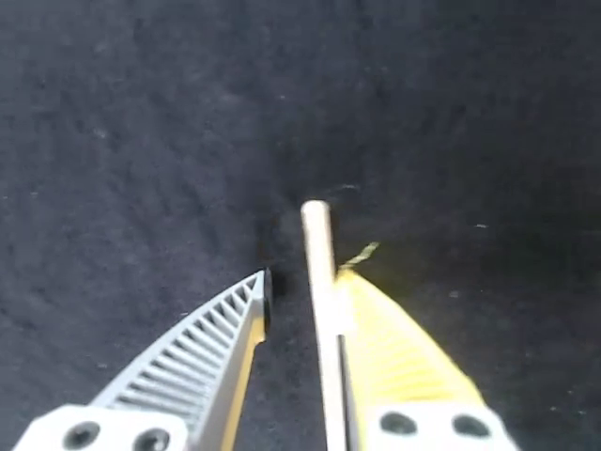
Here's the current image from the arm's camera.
| the point at 358,17 distance from lens (cm) | 10.0 |
| the point at 257,409 distance from viewpoint (cm) | 14.7 |
| front-most of the point at 239,71, the point at 84,366 | point at 239,71 |
| depth to the point at 202,413 (cm) | 8.0 |
| depth to the point at 502,82 (cm) | 10.3 |
| distance camera to the point at 575,292 (cm) | 12.2 |
| Euclidean the point at 257,409–the point at 202,413 (cm) | 7.3 |
